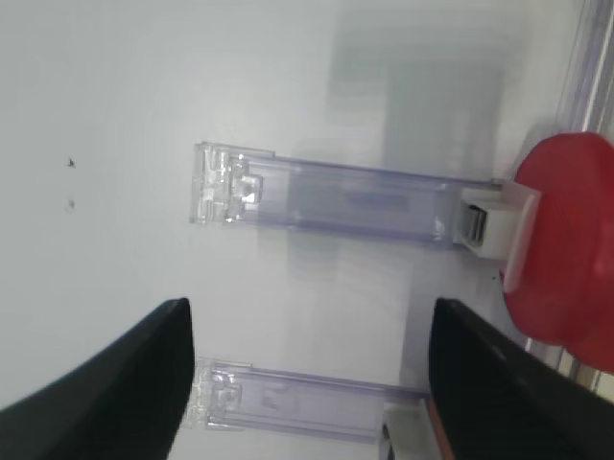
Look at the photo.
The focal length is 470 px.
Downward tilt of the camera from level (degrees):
74
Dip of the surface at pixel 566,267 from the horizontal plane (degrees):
85
